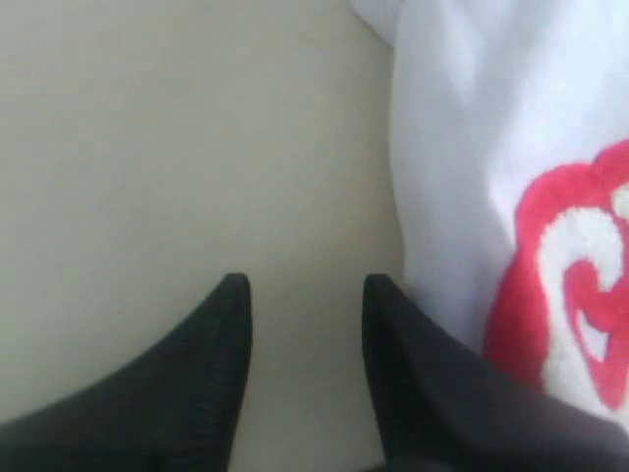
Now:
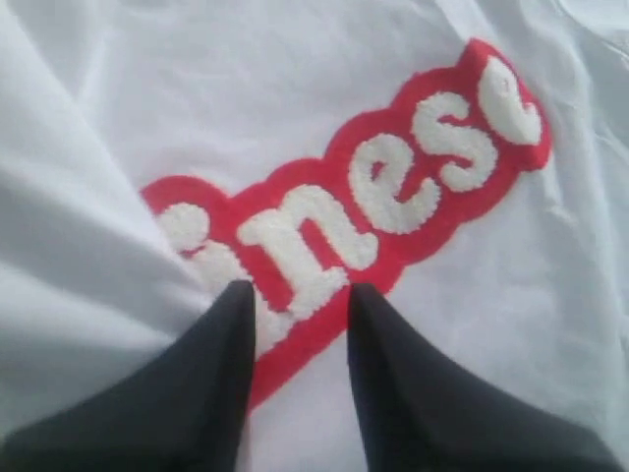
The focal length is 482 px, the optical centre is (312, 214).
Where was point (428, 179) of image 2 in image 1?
out of view
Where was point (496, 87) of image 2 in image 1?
out of view
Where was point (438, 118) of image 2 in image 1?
out of view
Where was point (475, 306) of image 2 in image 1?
out of view
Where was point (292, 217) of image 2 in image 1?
out of view
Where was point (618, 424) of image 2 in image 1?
out of view
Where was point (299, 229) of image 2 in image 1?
out of view
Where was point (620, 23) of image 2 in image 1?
out of view
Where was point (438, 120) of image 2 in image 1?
out of view
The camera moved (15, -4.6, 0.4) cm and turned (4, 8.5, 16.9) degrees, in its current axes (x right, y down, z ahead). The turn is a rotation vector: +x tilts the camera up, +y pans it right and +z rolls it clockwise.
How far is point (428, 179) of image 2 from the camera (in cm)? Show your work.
In image 1: out of view, so can't triangulate
Estimated depth ≈ 20.3 cm
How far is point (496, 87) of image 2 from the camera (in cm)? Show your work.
In image 1: out of view, so can't triangulate
Estimated depth ≈ 22.2 cm
